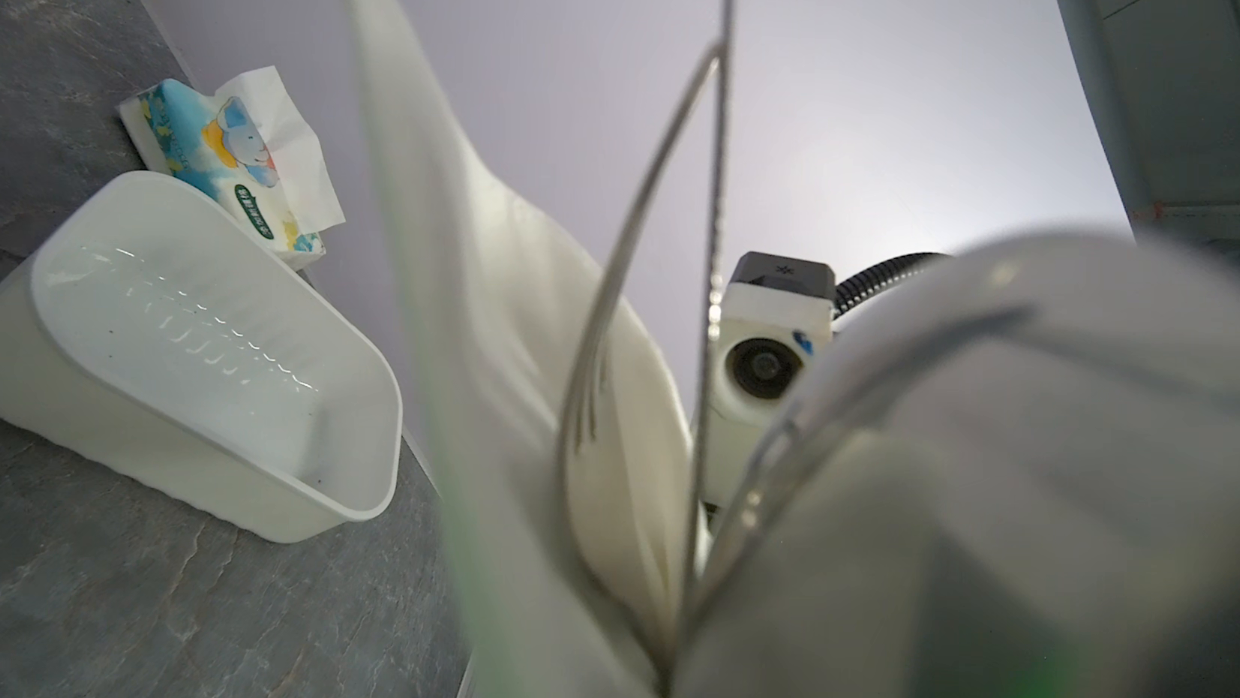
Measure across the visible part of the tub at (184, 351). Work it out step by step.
Physical span ≈ 16.1 cm
Edges: (144, 484), (254, 245)
Apparent span = √((254 - 144)² + (484 - 245)²) = 263 px
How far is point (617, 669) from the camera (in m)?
0.069
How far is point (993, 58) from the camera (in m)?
0.640
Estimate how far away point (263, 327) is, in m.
0.406
